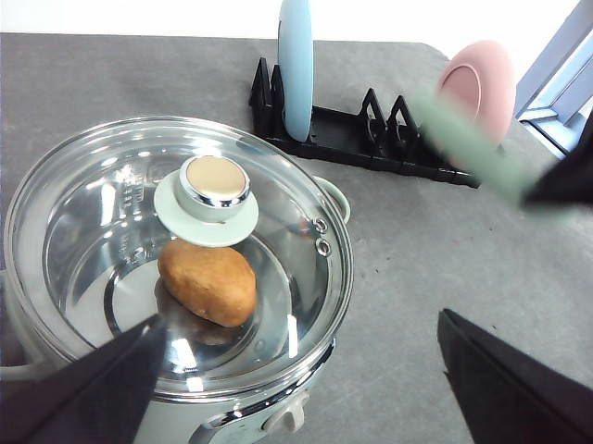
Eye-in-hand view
1. Range to pixel column 507, row 22 in centimetres?
124.3 cm
2. which of pixel column 190, row 93 and pixel column 538, row 30 does the camera see from farther away
Pixel column 538, row 30
3. In this image, which is closer: pixel column 107, row 210 or pixel column 26, row 56?
Pixel column 107, row 210
4. How much is the distance from pixel column 26, row 56 to pixel column 107, row 210 in centimetres?
39.1 cm
5. Report the depth value at pixel column 151, row 244. [centimetres]
40.4 cm
